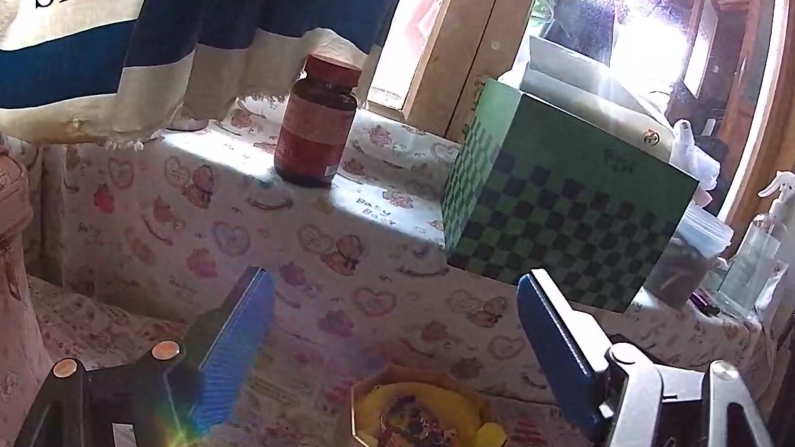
Lengthwise, the red jar near column 319, row 115 comes in at around 10.3 centimetres.
The true width of the red jar near column 319, row 115 is 5.5 centimetres.
